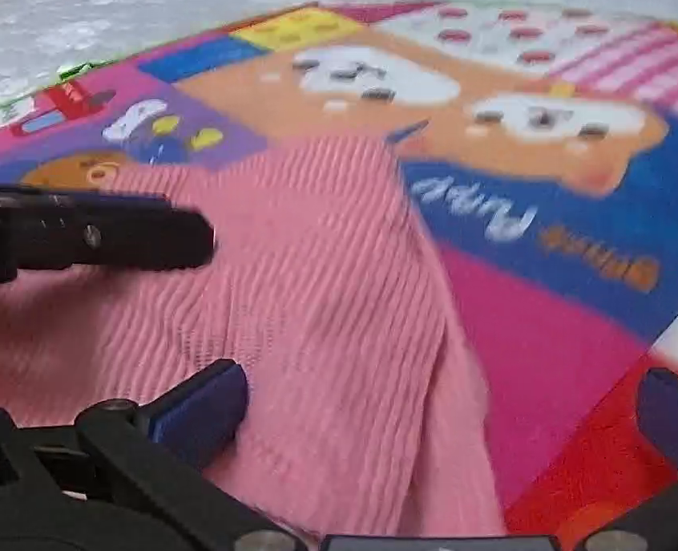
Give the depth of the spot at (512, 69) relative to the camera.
about 40.5 centimetres
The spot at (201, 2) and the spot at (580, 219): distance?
about 66.6 centimetres
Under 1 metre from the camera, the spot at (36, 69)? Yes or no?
yes
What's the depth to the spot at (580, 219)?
about 24.1 centimetres
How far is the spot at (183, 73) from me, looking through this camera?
about 45.3 centimetres
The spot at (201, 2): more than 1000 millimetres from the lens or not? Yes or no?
no
